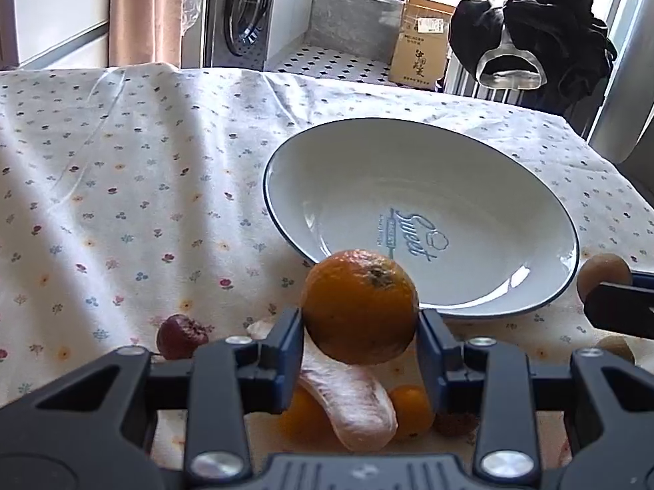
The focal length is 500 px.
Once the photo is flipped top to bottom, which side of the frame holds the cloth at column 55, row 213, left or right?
left

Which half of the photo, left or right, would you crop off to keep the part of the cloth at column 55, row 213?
right

